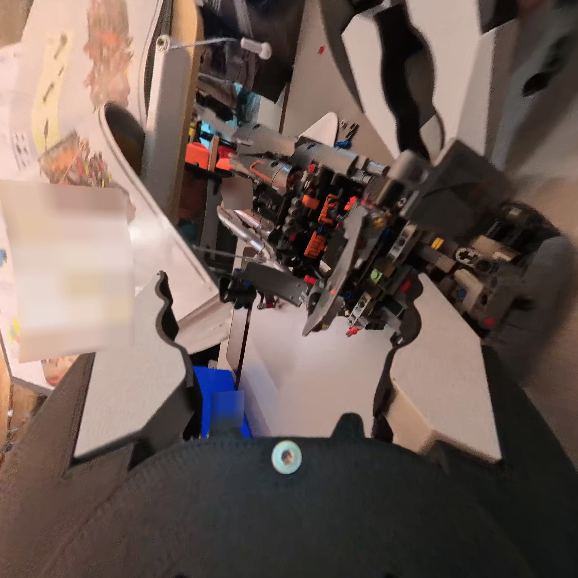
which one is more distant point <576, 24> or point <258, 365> Point <258, 365> is further.
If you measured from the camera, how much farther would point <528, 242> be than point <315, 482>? About 6.1 cm further away.
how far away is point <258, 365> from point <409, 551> They're about 36.5 cm apart.
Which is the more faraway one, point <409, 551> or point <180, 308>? The farther one is point <180, 308>.
